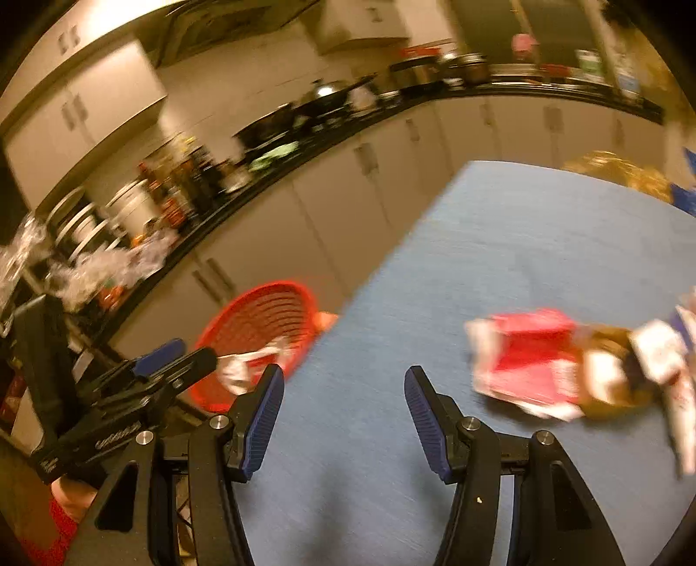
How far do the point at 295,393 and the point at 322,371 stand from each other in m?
0.033

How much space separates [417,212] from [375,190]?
37.2cm

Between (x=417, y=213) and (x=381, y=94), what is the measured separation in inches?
34.12

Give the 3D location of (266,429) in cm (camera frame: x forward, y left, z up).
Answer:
(8.7, 2.8, -4.7)

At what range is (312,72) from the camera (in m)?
1.179

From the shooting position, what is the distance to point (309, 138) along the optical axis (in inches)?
37.05

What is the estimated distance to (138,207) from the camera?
0.688m

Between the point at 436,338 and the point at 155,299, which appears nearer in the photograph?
the point at 436,338

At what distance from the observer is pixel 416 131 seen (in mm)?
1170

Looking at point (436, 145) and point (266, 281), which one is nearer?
point (266, 281)

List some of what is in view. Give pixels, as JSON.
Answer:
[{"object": "golden bag", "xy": [618, 170]}]

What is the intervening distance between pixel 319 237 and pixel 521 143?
4.015 ft

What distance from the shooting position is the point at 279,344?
0.409 meters

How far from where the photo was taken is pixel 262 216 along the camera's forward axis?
31.49 inches

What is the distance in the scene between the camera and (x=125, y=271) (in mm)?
545

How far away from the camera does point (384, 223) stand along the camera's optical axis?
1.211 m

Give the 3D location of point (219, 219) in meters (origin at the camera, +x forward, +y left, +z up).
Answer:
(0.698, 0.364, 0.236)

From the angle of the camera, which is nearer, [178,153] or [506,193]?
[506,193]
